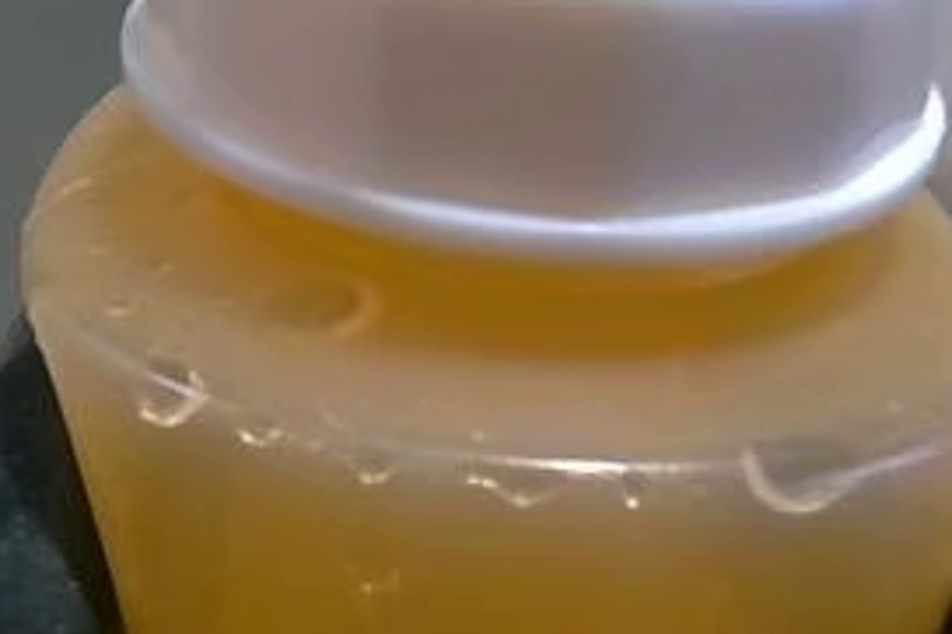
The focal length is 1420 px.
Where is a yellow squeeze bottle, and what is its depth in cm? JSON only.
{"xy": [537, 369], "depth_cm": 5.8}
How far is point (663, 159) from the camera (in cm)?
5.7
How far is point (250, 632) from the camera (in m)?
0.059
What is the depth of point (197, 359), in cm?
5.9
